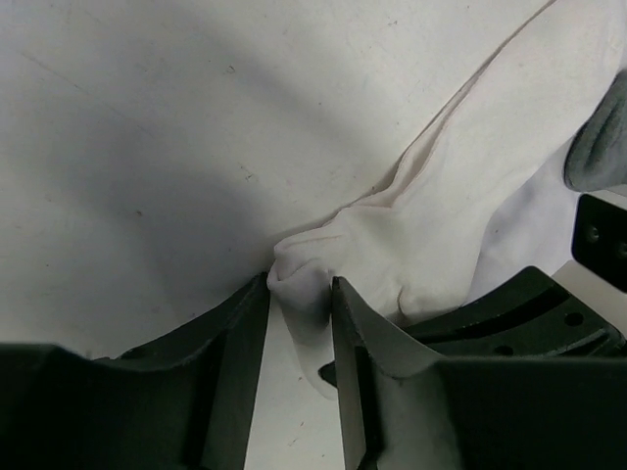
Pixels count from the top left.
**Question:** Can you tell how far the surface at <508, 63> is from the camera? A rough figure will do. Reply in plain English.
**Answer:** Relative to the camera, the surface at <508, 63> sits at a depth of 17 centimetres.

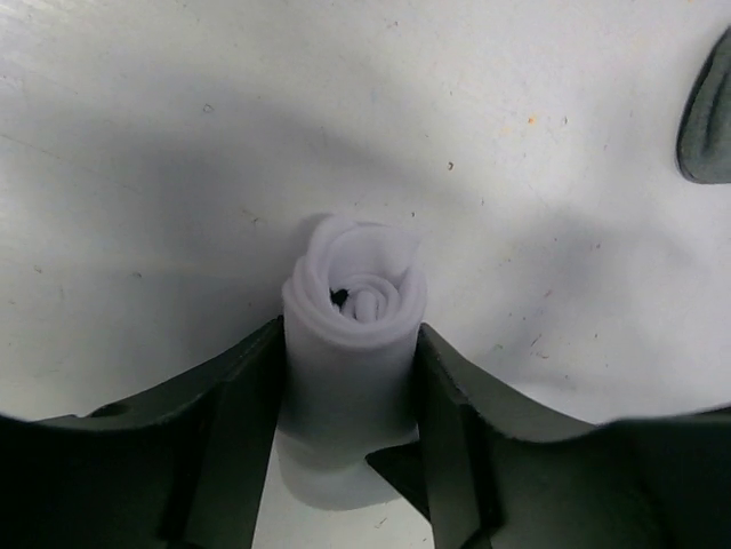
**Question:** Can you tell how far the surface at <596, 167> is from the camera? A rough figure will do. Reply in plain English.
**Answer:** Relative to the camera, the surface at <596, 167> sits at a depth of 21 centimetres.

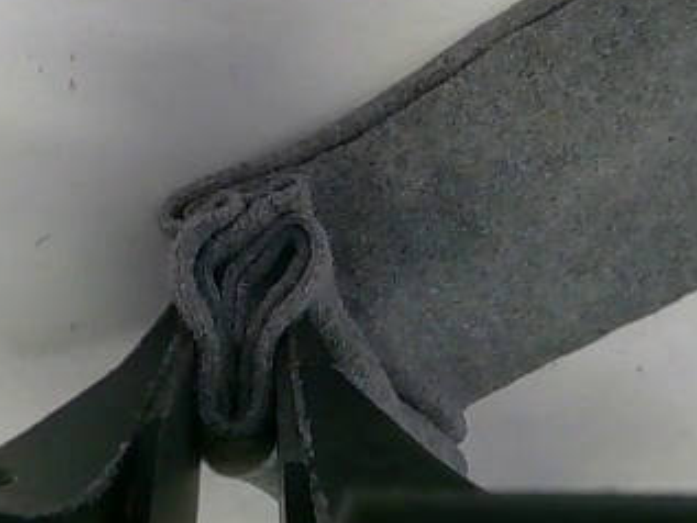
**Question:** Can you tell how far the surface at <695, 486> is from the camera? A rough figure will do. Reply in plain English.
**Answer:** Relative to the camera, the surface at <695, 486> sits at a depth of 28 centimetres.

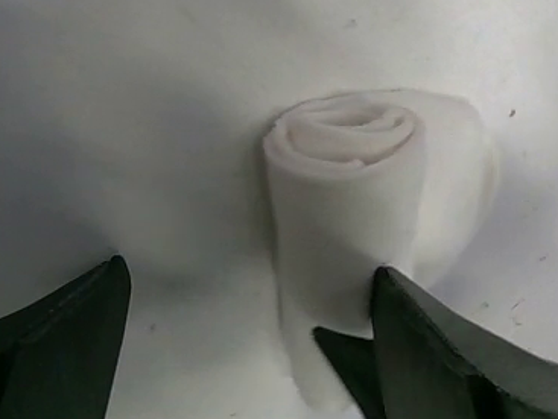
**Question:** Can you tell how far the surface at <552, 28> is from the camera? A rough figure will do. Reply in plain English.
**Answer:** Relative to the camera, the surface at <552, 28> sits at a depth of 20 centimetres.

